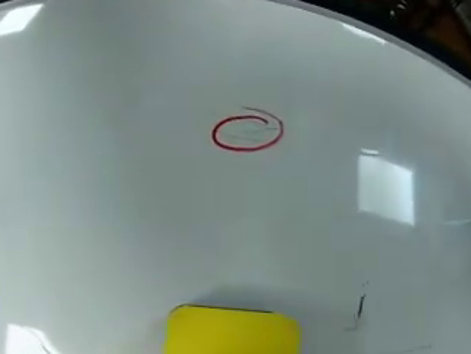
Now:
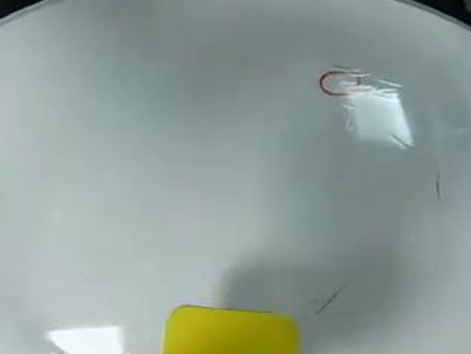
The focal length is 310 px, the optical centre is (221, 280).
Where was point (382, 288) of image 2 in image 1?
out of view
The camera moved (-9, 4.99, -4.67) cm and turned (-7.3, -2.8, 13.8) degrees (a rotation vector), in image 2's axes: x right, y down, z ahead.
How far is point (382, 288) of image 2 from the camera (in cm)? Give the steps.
Match in image 1: out of view, so can't triangulate
Estimated depth ≈ 18.4 cm
